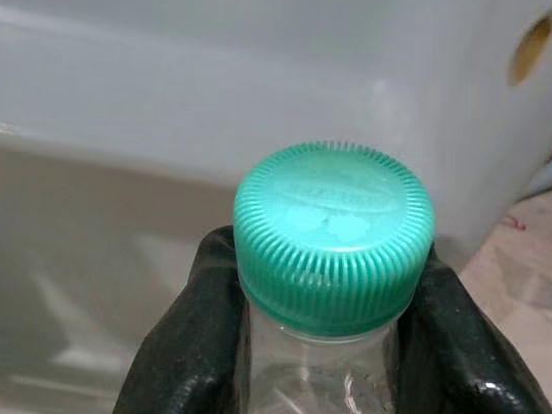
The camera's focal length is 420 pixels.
> Report the depth value at the teal ribbed cap. Answer in a sentence.
The estimated depth of the teal ribbed cap from the camera is 6.5 cm.
> How wide should I open the fingers to get around the teal ribbed cap? Answer in a sentence.
The span of the teal ribbed cap from edge to edge is 3.2 cm.
